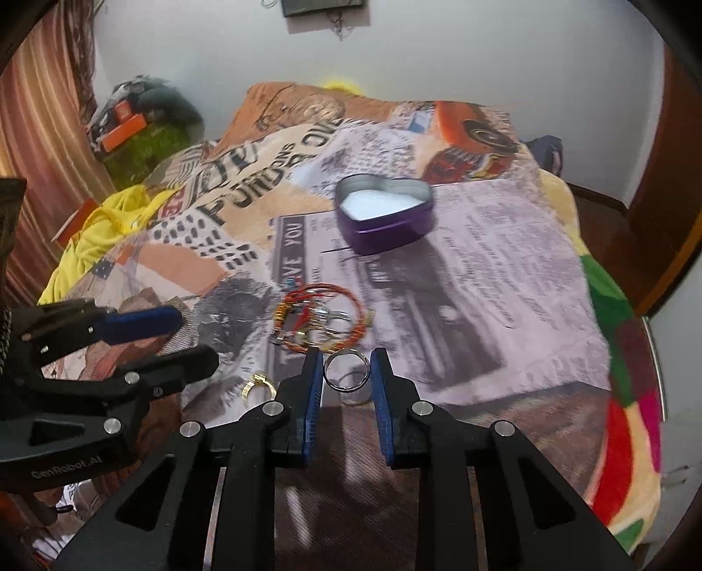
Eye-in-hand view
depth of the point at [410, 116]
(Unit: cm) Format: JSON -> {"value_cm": 61.4}
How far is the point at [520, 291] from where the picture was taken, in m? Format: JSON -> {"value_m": 0.177}
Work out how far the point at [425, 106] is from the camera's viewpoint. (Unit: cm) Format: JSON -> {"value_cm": 63.9}
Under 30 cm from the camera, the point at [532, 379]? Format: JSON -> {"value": true}
